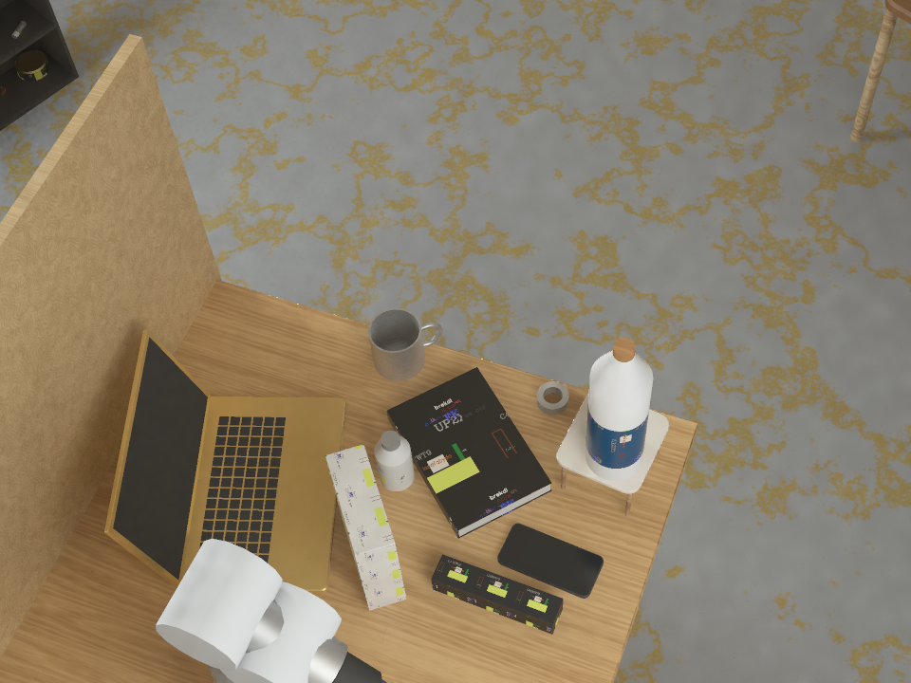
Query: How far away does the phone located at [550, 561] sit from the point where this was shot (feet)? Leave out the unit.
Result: 7.2
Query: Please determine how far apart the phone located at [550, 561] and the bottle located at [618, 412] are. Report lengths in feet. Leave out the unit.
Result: 1.1
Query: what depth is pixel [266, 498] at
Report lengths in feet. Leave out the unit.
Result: 7.4
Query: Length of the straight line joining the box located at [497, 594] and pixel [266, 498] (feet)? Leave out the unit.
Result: 1.4
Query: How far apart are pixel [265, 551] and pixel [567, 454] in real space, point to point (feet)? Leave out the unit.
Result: 1.6
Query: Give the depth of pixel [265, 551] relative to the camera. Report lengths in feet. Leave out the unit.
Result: 7.2
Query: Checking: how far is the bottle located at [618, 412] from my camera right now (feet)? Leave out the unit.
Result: 6.4
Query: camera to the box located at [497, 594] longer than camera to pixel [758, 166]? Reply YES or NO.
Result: NO.
